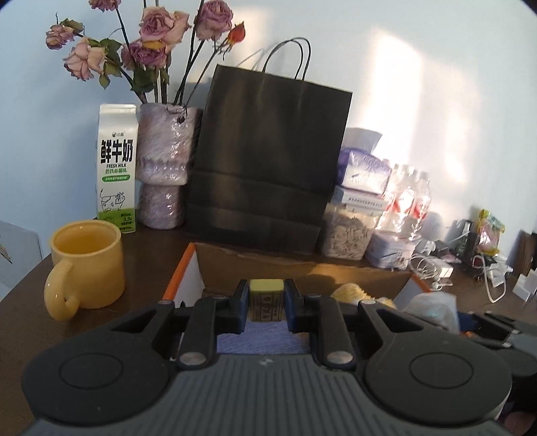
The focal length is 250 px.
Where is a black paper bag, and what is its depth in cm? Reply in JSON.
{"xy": [269, 161], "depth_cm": 43.9}
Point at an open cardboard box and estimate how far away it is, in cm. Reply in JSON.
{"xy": [302, 272], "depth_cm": 31.9}
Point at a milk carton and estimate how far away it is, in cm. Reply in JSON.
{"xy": [117, 168], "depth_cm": 36.5}
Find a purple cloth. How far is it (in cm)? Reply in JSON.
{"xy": [265, 339], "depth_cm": 20.5}
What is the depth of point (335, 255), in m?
0.505
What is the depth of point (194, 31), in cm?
29.0
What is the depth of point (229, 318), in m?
0.089
